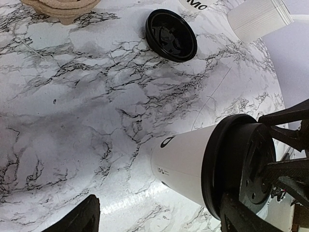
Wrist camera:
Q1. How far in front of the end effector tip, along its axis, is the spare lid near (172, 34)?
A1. 207 mm ahead.

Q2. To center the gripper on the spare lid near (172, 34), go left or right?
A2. Right, as far as I can tell.

